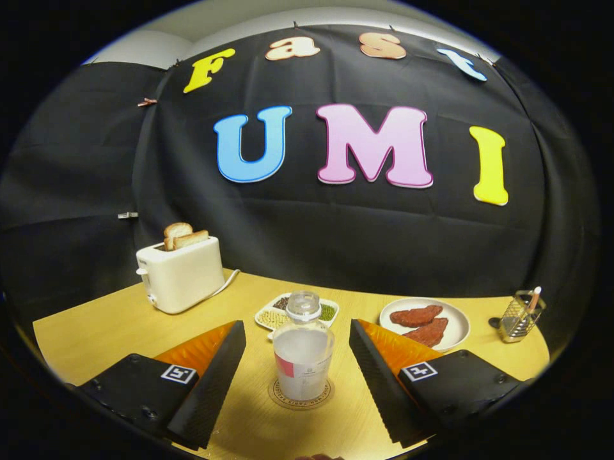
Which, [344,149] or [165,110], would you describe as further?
[165,110]

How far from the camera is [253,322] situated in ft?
1.275

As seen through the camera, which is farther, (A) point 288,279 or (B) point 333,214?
(A) point 288,279

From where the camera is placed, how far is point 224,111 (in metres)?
0.679

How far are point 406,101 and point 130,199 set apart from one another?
1345 mm

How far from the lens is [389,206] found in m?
0.571

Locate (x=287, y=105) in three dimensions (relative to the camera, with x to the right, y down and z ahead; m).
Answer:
(-0.063, -0.505, 0.609)

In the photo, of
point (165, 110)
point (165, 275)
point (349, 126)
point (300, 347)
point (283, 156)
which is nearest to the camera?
point (300, 347)

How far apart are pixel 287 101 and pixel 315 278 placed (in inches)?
28.10

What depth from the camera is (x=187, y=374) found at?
5.8cm

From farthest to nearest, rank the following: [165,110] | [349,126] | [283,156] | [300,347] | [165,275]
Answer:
1. [165,110]
2. [283,156]
3. [349,126]
4. [165,275]
5. [300,347]

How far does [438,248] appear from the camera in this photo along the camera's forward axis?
543mm

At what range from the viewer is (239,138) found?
0.673m

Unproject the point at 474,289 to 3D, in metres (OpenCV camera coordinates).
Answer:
(0.578, 0.224, 0.515)

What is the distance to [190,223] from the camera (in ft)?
2.586

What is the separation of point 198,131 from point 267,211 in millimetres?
539

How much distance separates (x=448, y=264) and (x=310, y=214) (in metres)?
0.475

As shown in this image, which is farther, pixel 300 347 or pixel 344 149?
pixel 344 149

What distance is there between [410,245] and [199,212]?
2.548 ft

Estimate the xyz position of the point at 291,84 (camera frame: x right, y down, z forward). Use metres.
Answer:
(-0.051, -0.626, 0.594)

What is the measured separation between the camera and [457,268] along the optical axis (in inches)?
20.85

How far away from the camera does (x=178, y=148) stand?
0.762m

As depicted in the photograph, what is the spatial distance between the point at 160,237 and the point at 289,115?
0.858 m
